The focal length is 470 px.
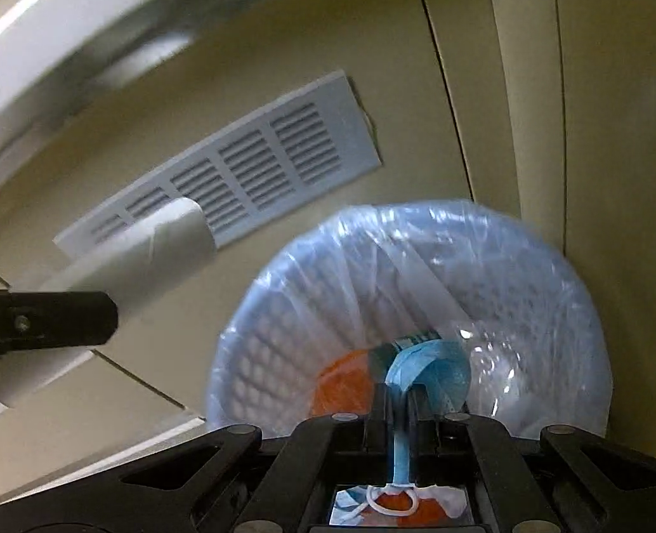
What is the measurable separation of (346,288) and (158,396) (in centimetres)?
24.6

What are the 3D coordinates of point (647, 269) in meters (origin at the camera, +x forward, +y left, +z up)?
(0.219, -0.173, -0.001)

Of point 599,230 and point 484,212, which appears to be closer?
point 599,230

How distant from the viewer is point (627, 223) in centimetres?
22.4

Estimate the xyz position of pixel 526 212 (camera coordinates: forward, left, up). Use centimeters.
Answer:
(39.0, -17.2, 4.8)

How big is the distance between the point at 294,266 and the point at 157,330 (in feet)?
0.48

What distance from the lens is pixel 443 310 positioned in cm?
35.3

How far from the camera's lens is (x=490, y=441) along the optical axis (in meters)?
0.08

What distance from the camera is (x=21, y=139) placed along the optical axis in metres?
0.24

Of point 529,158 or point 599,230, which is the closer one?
point 599,230

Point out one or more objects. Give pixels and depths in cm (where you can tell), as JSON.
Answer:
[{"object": "bin", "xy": [549, 287], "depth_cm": 26.5}, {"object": "blue face mask", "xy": [423, 363]}]

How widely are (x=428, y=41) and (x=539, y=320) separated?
0.19 metres

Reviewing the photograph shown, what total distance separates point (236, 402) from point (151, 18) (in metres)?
0.24

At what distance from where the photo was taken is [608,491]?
0.06 meters

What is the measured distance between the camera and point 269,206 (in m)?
0.34

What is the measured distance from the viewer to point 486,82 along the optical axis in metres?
0.30

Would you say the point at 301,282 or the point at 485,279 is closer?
the point at 485,279

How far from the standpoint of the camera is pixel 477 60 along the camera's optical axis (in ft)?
0.94
